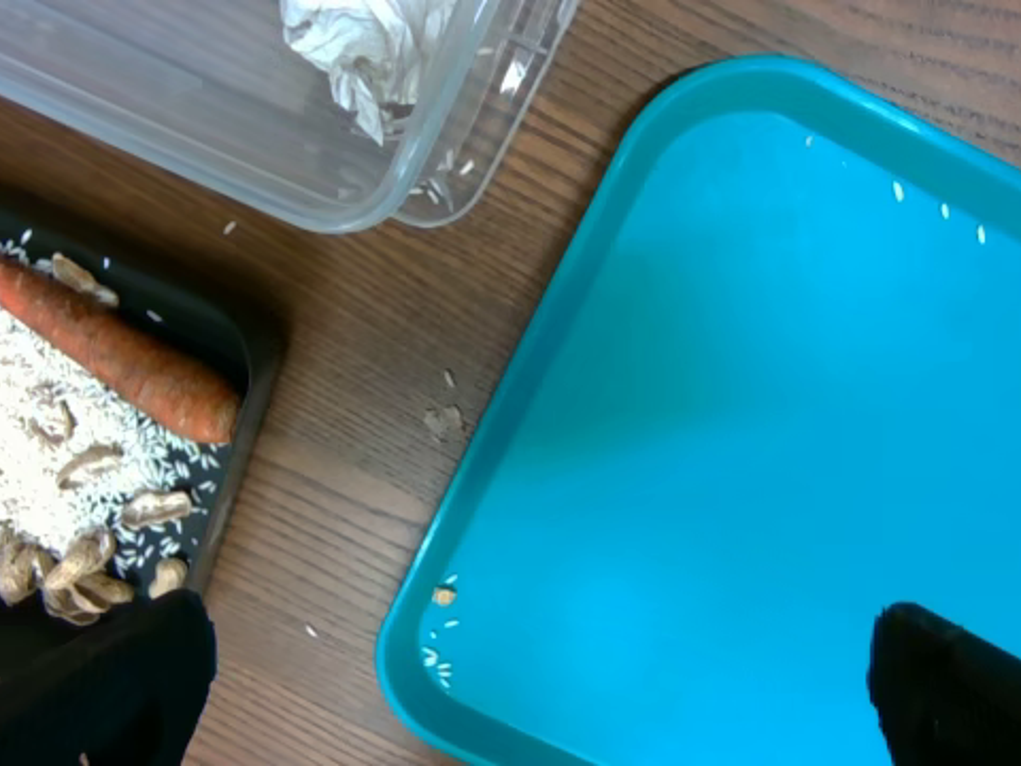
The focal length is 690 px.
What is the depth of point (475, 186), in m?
0.248
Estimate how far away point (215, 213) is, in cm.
26.2
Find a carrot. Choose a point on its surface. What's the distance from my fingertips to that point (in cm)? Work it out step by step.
Where the fingertips would meet: pixel (539, 630), depth: about 9.5 cm
Carrot: pixel (152, 373), depth: about 25.0 cm
Forward = object depth - fingertip depth = 25.0 - 9.5 = 15.5 cm
Right of the fingertips: about -14.3 cm
Down from the fingertips: about -3.8 cm
Total distance = sqrt(forward^2 + right^2 + down^2) = sqrt(15.5^2 + (-14.3)^2 + (-3.8)^2) = 21.4 cm
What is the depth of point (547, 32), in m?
0.232
